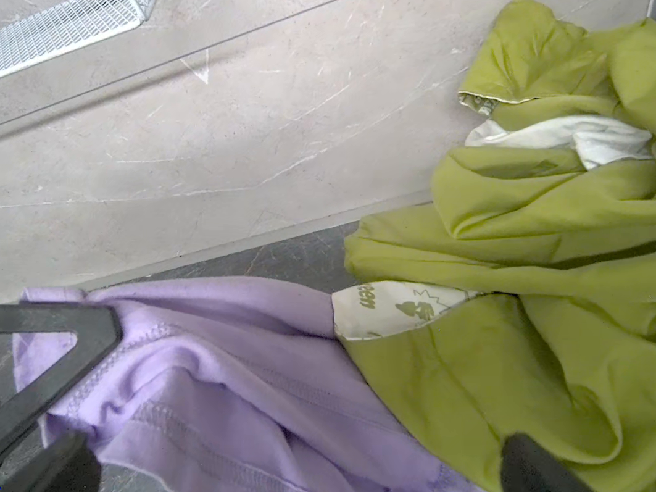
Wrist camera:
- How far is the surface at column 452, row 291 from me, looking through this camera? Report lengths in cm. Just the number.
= 31.6
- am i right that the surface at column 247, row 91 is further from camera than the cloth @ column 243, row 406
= Yes
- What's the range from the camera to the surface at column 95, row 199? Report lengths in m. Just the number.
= 0.502
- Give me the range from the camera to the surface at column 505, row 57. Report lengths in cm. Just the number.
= 35.7
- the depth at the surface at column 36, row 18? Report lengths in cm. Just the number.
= 32.9
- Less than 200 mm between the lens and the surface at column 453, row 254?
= No
